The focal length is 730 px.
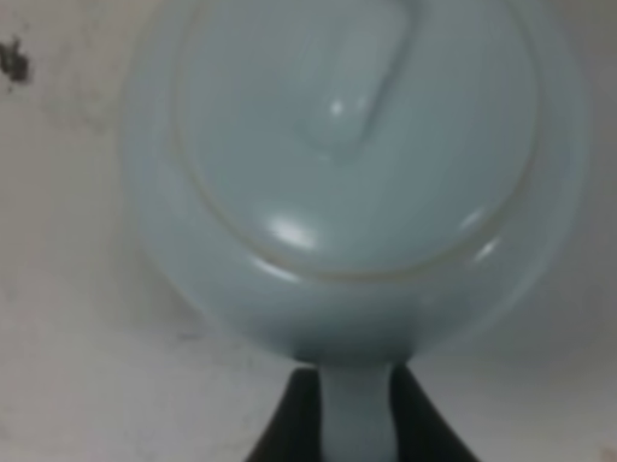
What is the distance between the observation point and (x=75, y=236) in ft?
0.57

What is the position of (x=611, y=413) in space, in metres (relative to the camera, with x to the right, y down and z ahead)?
(0.042, 0.025, 0.102)

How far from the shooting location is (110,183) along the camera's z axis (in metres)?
0.17

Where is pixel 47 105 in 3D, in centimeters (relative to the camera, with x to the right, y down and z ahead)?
(-6.1, -3.0, 17.5)

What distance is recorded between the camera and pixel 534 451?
177 millimetres

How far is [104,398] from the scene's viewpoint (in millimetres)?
107

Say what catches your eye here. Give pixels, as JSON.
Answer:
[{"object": "teapot", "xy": [353, 143]}]

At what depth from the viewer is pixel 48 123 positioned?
175 millimetres

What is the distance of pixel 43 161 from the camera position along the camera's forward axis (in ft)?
0.57

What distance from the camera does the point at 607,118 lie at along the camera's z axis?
0.582 feet

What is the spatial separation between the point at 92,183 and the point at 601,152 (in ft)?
0.40

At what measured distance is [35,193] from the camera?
6.90 inches

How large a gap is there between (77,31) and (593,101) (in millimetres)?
124

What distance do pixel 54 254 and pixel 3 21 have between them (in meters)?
0.06
